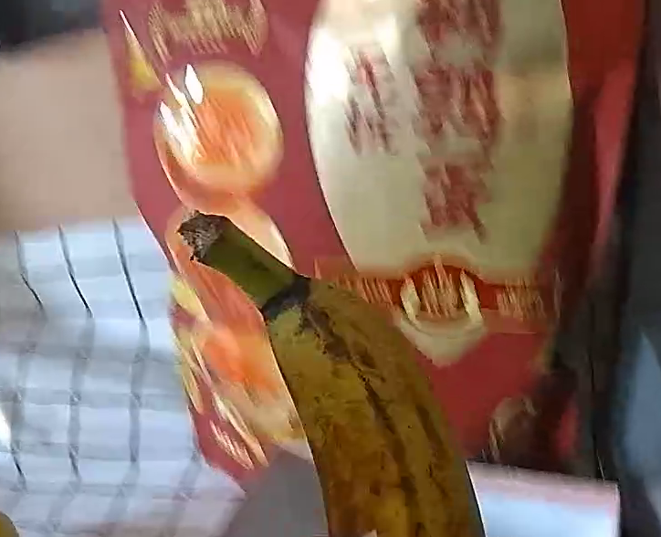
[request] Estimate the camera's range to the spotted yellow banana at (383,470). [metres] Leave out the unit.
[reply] 0.112
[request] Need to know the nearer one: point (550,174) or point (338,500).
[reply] point (338,500)
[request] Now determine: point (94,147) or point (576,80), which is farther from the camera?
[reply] point (94,147)
